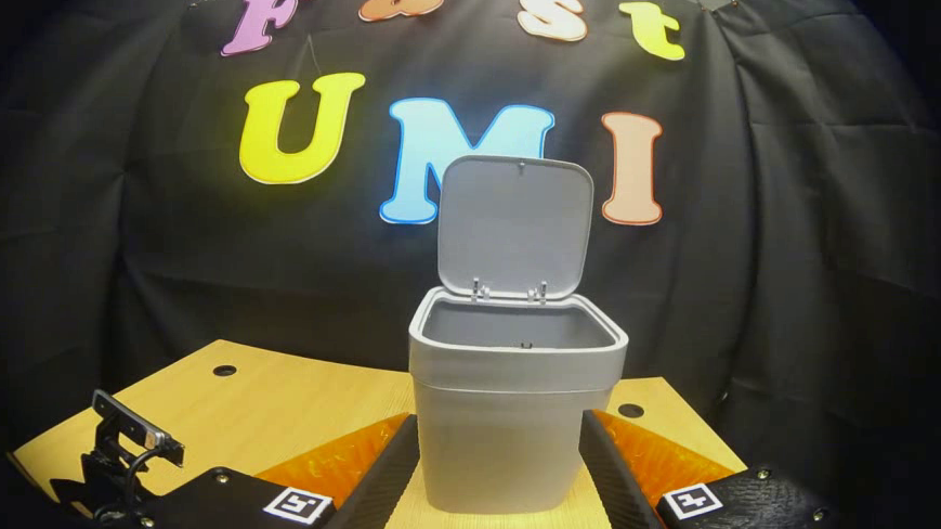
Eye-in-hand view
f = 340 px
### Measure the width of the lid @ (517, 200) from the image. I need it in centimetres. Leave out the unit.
18.7

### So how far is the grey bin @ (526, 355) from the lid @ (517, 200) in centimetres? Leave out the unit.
22.6

